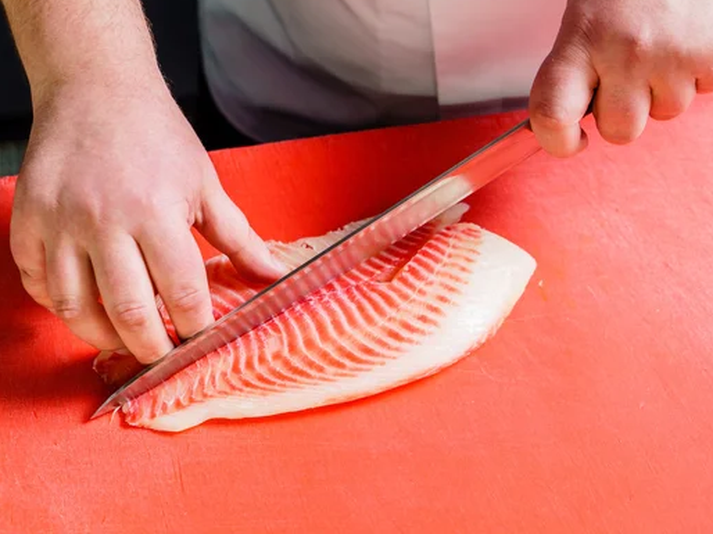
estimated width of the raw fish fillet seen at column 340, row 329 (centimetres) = 8
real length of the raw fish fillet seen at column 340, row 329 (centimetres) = 20
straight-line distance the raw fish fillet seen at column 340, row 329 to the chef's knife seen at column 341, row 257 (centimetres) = 3
